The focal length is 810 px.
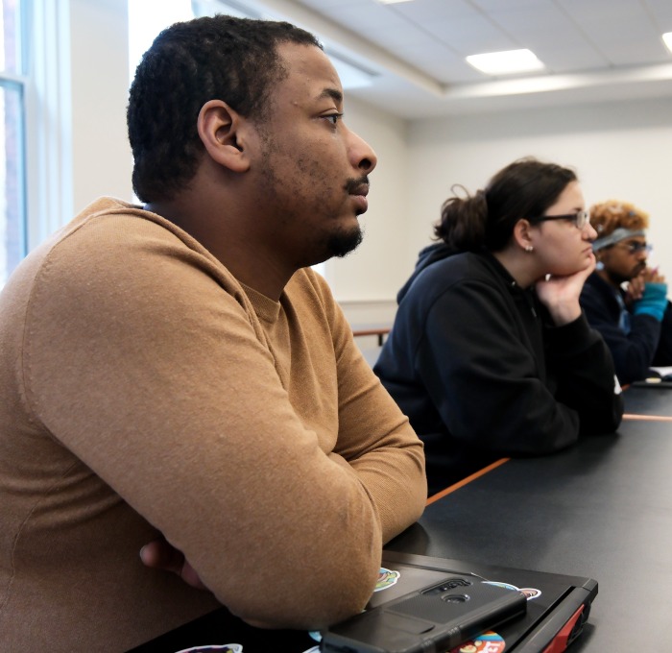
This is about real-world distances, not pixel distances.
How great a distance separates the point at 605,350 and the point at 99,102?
318 cm

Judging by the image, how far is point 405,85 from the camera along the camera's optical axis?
22.7ft

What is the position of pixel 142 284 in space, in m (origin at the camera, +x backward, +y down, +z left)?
(-0.73, -0.04, 0.17)

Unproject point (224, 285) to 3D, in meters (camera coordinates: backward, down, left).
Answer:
(-0.83, -0.04, 0.12)

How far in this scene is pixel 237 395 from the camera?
71 cm

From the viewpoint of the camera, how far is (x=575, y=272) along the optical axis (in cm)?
219

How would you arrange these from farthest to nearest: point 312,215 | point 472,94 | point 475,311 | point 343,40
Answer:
point 472,94
point 343,40
point 475,311
point 312,215

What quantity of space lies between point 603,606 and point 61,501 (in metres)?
0.55

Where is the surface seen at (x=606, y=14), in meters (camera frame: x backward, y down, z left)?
(-5.41, -2.09, -1.81)

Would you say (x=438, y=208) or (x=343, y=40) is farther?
(x=438, y=208)

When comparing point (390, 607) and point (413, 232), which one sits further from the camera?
point (413, 232)

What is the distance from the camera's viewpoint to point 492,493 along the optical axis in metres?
1.33

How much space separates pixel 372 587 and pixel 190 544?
18cm

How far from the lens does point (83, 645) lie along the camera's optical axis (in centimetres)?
79

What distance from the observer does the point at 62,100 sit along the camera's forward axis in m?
4.18

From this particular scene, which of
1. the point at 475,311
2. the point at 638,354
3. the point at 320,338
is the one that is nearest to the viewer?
the point at 320,338

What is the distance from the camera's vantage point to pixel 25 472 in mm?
787

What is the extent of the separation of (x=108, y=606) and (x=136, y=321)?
0.31m

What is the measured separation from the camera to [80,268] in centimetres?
73

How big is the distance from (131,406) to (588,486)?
92cm

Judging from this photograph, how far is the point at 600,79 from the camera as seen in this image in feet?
22.3

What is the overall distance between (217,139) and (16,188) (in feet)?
11.8
